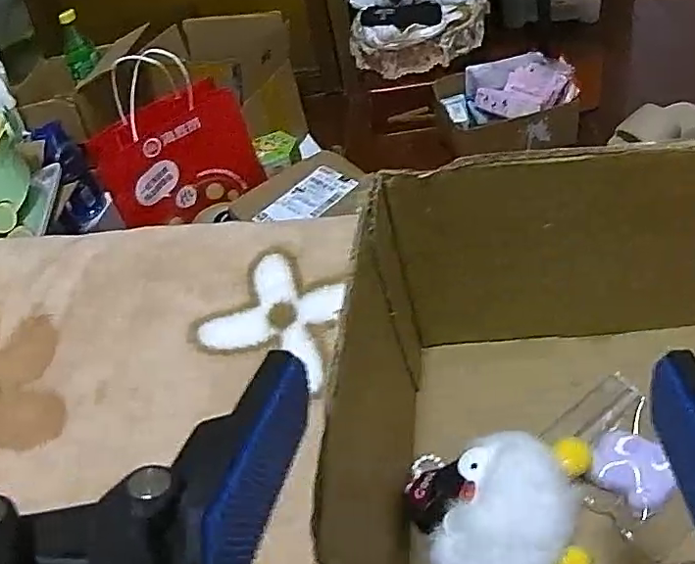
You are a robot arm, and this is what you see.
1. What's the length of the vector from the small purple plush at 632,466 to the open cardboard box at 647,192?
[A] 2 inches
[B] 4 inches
B
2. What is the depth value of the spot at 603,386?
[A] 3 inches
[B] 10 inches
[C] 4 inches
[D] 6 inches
B
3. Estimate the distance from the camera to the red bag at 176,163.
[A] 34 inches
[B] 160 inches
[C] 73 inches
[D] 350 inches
A
